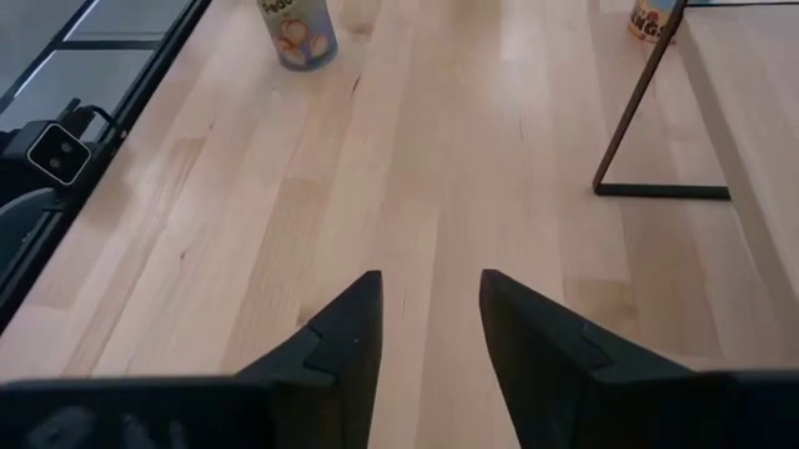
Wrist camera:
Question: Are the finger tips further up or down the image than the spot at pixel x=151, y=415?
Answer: up

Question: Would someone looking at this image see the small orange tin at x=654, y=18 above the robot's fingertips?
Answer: yes

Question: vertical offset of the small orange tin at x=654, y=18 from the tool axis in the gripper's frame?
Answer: up: 10.9 centimeters

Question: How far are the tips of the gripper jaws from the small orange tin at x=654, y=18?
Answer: about 43.1 centimeters

